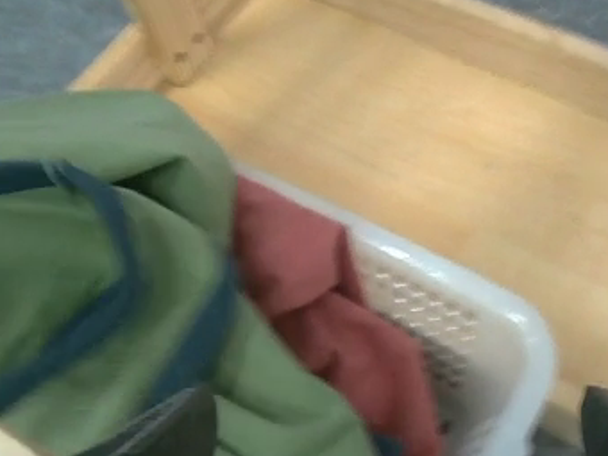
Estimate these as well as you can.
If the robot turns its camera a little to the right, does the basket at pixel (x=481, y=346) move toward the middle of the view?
Yes.
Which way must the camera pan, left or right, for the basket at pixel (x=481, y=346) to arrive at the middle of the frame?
Right.
